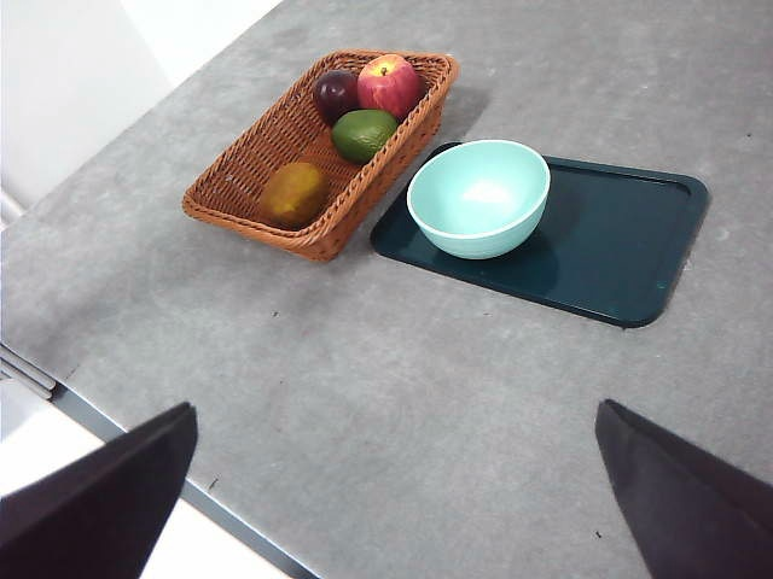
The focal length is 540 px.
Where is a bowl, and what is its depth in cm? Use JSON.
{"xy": [480, 196], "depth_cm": 50.8}
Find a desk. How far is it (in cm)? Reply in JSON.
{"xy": [399, 398], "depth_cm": 41.5}
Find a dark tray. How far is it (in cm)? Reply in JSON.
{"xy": [628, 241], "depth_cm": 44.6}
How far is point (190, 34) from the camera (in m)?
1.318
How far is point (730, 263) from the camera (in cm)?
41.2
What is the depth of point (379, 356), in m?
0.445
